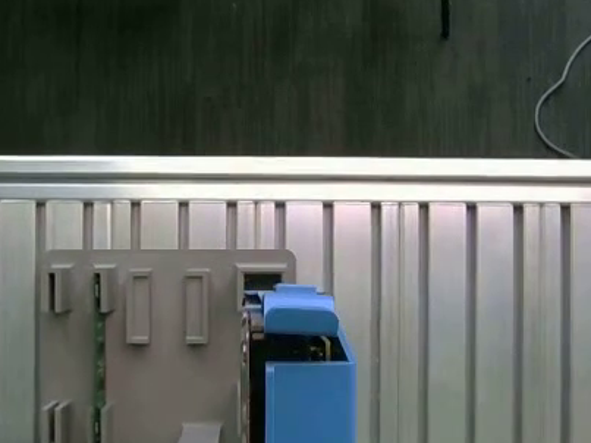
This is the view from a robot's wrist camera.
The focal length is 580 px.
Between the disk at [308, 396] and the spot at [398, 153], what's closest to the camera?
The disk at [308, 396]

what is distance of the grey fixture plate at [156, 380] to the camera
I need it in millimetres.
454 millimetres

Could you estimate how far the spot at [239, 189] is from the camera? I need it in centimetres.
47.6 centimetres

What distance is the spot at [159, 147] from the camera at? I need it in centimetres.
128.7 centimetres

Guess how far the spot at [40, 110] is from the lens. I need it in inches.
50.1 inches

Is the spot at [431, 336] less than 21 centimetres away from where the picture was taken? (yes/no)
No

